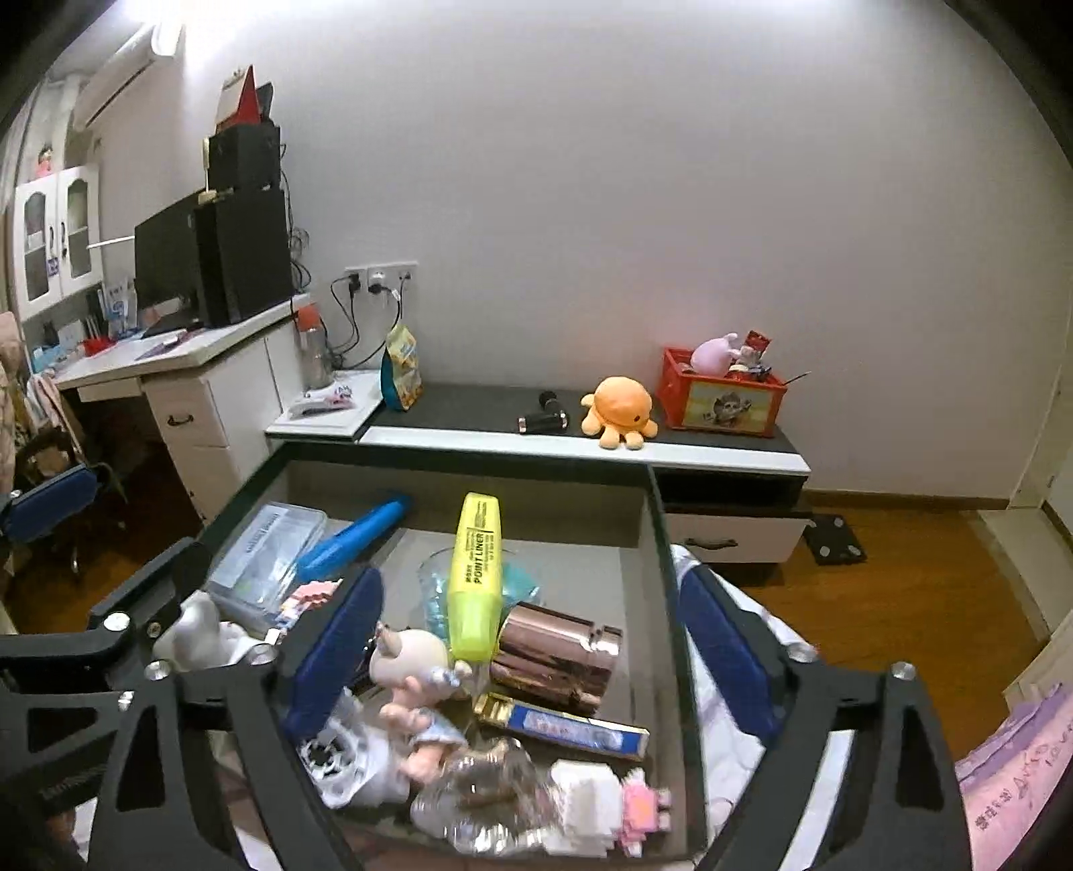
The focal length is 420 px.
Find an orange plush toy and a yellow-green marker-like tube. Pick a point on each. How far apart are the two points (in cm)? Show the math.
Orange plush toy: at (620, 407), depth ≈ 94.5 cm
Yellow-green marker-like tube: at (475, 587), depth ≈ 17.9 cm
Gap across the image ≈ 30.0 cm
Depth gap = 94.5 - 17.9 = 76.6 cm
Distance = √(gap across the image² + depth gap²) = √(30.0² + 76.6²) = 82.3 cm
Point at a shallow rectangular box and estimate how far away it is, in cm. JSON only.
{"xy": [583, 527], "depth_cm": 28.2}
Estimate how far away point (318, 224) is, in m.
1.006
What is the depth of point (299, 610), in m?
0.189
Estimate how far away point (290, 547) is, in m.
0.226
